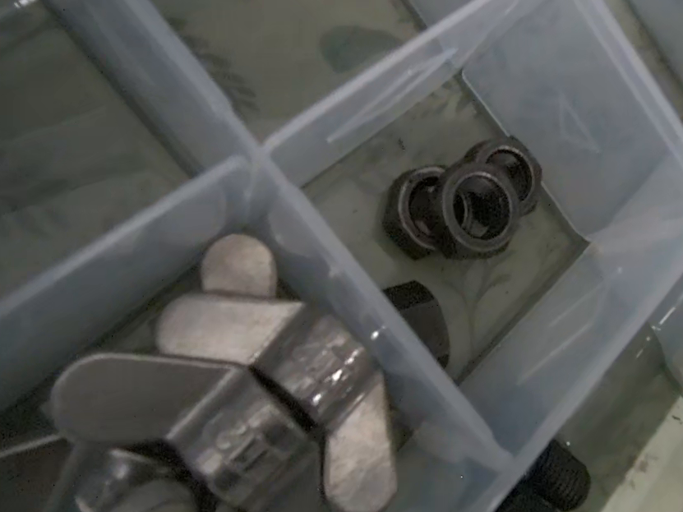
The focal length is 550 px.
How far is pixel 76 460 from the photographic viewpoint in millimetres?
107

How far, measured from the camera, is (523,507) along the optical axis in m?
0.131

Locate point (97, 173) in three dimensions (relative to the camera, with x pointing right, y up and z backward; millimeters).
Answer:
(-50, 17, -143)

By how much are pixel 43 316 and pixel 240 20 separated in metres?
0.089

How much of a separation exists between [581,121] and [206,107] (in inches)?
3.37

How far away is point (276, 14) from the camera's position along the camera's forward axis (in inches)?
6.10

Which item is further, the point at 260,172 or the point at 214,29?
the point at 214,29

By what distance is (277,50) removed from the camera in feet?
0.504

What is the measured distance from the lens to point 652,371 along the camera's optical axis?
159 mm

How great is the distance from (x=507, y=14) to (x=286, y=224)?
63 millimetres

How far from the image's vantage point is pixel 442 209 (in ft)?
0.418

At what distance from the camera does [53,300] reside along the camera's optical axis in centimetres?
8.9

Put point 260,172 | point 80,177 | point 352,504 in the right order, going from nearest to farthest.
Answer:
1. point 260,172
2. point 352,504
3. point 80,177

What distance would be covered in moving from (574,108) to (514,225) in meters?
0.031

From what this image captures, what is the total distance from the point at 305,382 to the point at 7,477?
0.153ft

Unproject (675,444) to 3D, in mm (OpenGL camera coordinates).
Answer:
(103, -55, -151)

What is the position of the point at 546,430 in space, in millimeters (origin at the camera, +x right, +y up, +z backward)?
(36, -29, -91)

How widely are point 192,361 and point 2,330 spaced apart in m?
0.028

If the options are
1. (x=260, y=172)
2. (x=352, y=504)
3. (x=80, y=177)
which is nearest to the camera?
(x=260, y=172)

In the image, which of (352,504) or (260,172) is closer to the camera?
(260,172)

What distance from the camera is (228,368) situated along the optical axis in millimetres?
107

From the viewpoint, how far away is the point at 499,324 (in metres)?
0.153
